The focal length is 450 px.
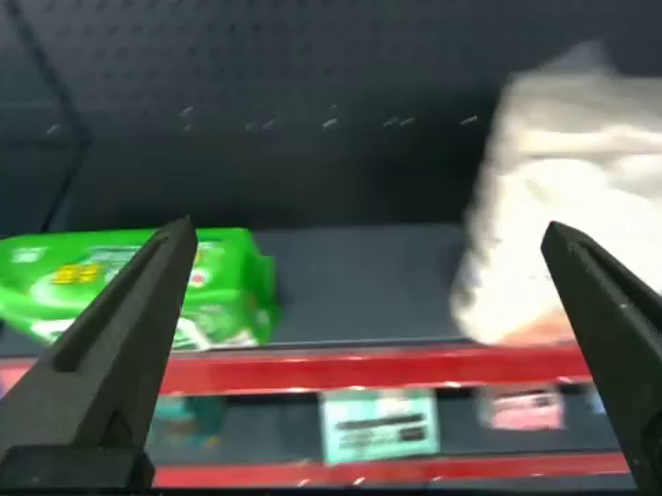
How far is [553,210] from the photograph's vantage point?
0.268 m

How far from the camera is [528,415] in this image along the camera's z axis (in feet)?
2.332

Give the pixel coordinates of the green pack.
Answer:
(47, 281)

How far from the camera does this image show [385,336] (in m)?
0.391

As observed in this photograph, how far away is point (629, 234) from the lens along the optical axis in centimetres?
25.1

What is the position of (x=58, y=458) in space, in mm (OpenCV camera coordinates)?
(-38, 30, 64)

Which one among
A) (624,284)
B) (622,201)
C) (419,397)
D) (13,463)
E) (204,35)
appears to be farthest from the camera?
(419,397)

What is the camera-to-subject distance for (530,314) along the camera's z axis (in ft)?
1.072

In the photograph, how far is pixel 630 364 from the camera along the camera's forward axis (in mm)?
88

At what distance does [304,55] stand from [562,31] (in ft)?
0.918

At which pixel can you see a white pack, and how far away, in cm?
(602, 193), 25.1 cm

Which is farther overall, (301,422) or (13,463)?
(301,422)

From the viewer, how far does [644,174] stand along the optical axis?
26.2cm

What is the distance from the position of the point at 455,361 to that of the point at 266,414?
1.450ft

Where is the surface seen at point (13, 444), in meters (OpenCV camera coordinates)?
(-0.046, 0.028, 0.066)

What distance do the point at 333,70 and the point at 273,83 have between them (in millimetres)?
68

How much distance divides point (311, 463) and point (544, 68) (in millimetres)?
624

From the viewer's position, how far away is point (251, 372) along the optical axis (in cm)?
39.0

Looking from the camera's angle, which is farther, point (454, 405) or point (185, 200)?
point (454, 405)
